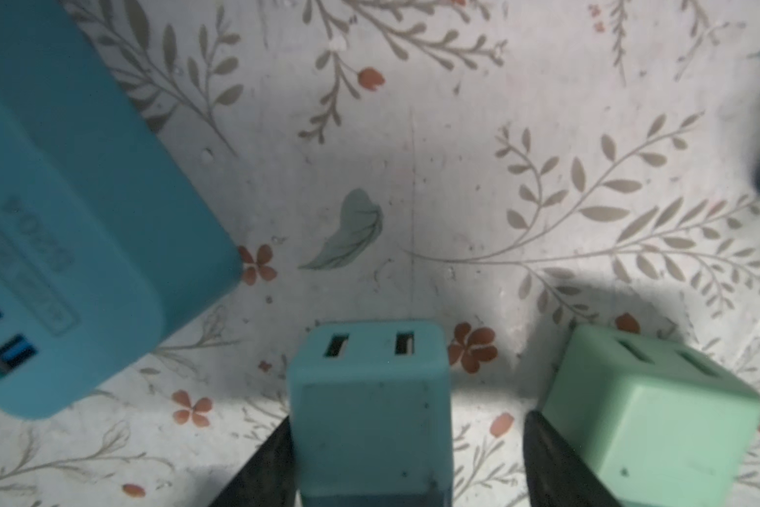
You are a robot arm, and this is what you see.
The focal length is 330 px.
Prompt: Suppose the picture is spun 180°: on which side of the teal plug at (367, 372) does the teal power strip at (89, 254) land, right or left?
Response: right

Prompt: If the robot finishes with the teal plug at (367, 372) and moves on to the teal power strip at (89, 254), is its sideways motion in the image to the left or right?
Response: left

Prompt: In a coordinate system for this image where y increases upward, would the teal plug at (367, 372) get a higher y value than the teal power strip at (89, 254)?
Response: no

